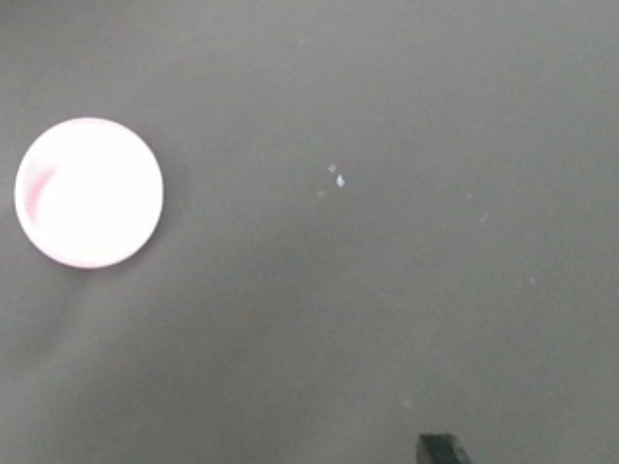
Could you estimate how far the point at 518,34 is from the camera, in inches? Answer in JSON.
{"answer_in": 24.8}
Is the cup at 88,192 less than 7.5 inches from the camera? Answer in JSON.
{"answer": false}
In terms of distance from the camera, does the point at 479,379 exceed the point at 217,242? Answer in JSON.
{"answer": true}
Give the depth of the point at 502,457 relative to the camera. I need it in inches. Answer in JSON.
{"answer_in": 22.9}
